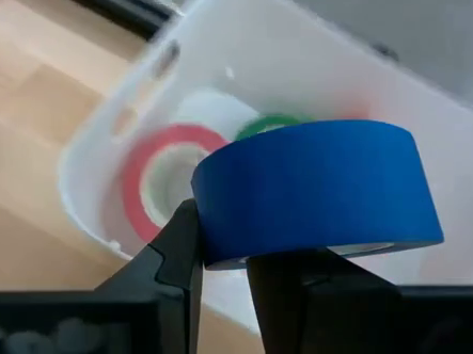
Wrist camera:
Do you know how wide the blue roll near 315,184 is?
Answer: 2.6 cm
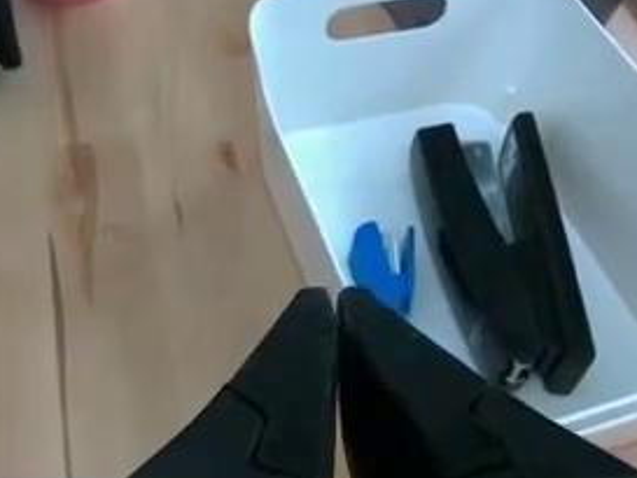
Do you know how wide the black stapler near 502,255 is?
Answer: 4.8 cm
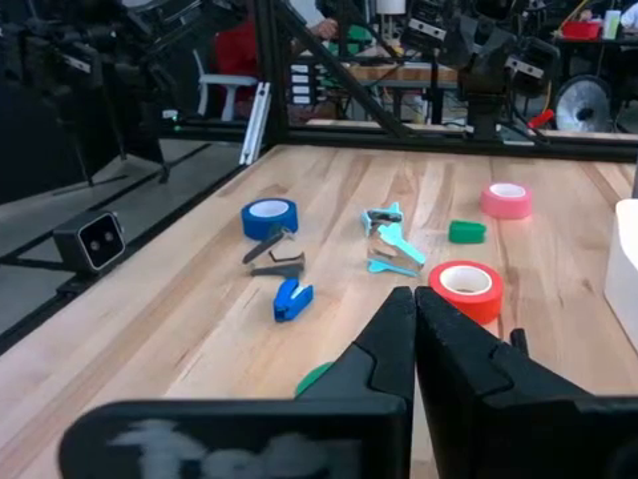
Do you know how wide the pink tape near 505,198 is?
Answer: 5.7 cm
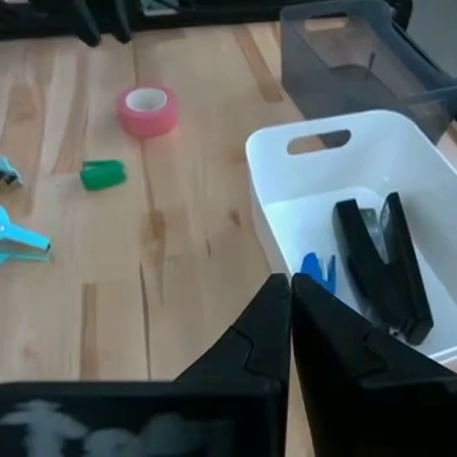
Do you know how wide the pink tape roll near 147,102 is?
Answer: 5.9 cm
